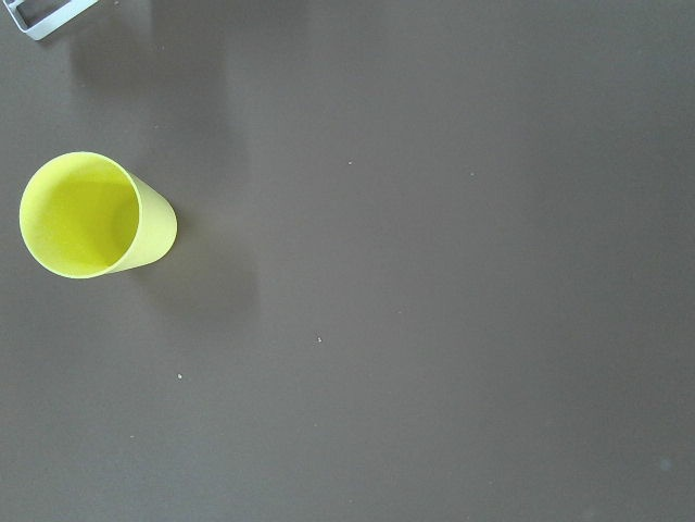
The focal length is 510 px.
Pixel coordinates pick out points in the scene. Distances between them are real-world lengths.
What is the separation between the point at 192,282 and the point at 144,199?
0.280 feet

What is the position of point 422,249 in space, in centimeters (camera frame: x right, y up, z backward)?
(5.5, 1.1, -37.3)

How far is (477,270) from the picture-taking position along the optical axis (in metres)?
0.371

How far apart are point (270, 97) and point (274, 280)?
138 mm

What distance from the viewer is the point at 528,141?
1.216 feet

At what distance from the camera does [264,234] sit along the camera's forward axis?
14.93 inches

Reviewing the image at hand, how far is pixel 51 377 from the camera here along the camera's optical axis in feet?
1.264

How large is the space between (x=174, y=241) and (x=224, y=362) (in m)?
0.099

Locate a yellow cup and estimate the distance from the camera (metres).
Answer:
(92, 214), 0.360 metres

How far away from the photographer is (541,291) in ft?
1.208

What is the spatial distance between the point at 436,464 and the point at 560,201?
0.213 meters

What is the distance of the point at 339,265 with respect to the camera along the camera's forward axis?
1.233ft

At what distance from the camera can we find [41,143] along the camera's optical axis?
389mm

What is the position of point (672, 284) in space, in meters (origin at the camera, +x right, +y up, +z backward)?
(0.235, -0.015, -0.364)

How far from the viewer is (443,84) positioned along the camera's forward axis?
1.228 feet
